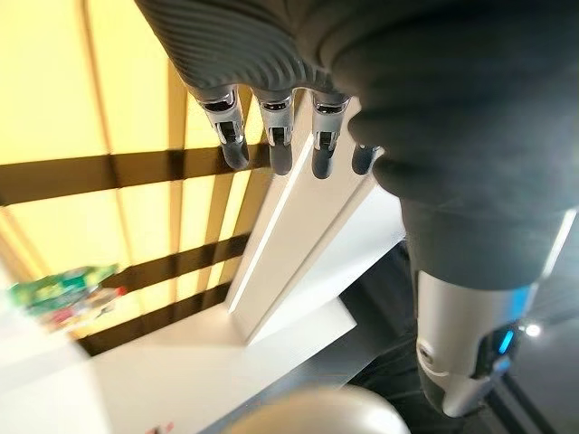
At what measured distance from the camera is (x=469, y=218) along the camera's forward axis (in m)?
0.07

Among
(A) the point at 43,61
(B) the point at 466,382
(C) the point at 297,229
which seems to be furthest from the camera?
(C) the point at 297,229

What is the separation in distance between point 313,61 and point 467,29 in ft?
0.11

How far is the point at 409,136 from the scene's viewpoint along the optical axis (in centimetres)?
6.2

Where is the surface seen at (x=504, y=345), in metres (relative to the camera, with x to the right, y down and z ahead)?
(0.067, 0.036, 0.091)

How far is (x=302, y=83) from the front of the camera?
3.88 inches

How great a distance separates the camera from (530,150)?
0.185 ft

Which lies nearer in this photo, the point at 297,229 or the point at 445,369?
the point at 445,369

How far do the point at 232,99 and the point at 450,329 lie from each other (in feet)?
0.39

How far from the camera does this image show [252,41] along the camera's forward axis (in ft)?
0.26

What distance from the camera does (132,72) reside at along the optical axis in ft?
1.92

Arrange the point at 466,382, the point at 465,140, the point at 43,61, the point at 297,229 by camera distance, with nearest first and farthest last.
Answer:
the point at 465,140 < the point at 466,382 < the point at 43,61 < the point at 297,229

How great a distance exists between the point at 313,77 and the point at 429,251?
0.221 ft

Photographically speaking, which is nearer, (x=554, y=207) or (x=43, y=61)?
(x=554, y=207)

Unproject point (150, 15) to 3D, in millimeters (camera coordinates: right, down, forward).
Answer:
(-38, -57, 73)

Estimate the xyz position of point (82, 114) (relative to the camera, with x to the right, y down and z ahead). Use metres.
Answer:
(-0.450, -0.252, 0.597)

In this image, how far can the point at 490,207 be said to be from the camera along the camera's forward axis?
0.06 m

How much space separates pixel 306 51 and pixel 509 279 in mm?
79

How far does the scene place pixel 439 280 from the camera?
8.6 centimetres

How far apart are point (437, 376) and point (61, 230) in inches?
36.38

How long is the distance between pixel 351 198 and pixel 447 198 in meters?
0.59

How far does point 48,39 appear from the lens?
47.8 centimetres

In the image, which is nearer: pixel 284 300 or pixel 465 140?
pixel 465 140
